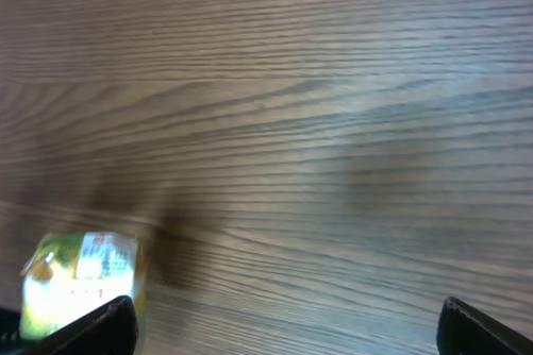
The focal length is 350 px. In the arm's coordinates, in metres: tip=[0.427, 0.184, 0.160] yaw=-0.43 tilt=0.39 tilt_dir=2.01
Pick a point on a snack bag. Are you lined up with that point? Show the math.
Snack bag: pixel (86, 267)
Spot straight below the gripper: (355, 198)
Gap right in the picture ≈ -0.152 m
Gap up in the picture ≈ -0.034 m
Picture right, in the arm's axes = (cos(yaw), sin(yaw)) = (cos(-0.43), sin(-0.43)) = (0.909, -0.417)
Picture up, in the arm's axes = (-sin(yaw), cos(yaw)) = (0.417, 0.909)
Move = gap right × picture right + gap up × picture up = -0.152 × (0.909, -0.417) + (-0.034) × (0.417, 0.909) = (-0.152, 0.032) m
New position = tip + move = (0.427, 0.184) + (-0.152, 0.032) = (0.275, 0.216) m
Length of the move = √((-0.152)² + 0.032²) = 0.155 m
Lined up (within 0.02 m)? 0.155 ≥ 0.02, so no
